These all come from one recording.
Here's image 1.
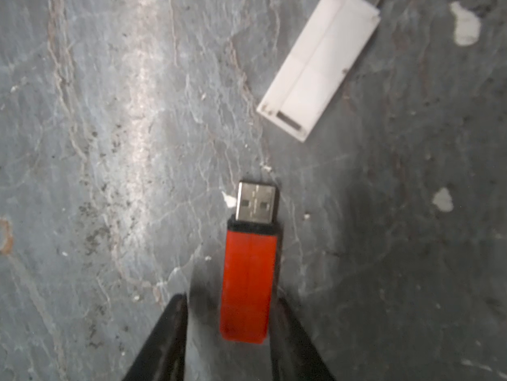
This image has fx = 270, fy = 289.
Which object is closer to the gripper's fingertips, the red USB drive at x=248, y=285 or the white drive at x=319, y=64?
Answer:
the red USB drive
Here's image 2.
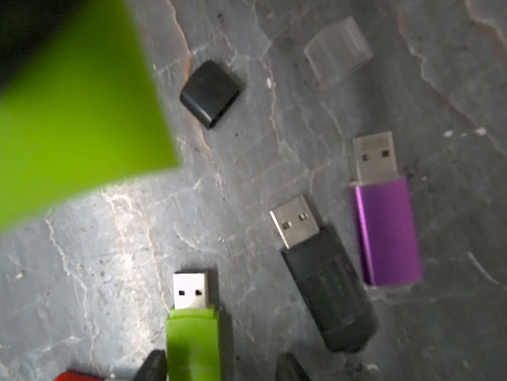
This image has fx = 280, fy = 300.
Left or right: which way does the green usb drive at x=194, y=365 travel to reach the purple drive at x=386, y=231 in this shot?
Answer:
right
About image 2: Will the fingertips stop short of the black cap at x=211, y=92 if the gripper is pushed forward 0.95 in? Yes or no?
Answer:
yes
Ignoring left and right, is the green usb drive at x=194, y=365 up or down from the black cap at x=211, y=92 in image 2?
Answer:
down
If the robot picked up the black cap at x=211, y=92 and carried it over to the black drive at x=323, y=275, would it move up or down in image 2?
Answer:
down
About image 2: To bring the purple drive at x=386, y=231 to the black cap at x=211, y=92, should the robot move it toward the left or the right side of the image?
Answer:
left
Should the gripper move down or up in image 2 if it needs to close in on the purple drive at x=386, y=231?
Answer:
up
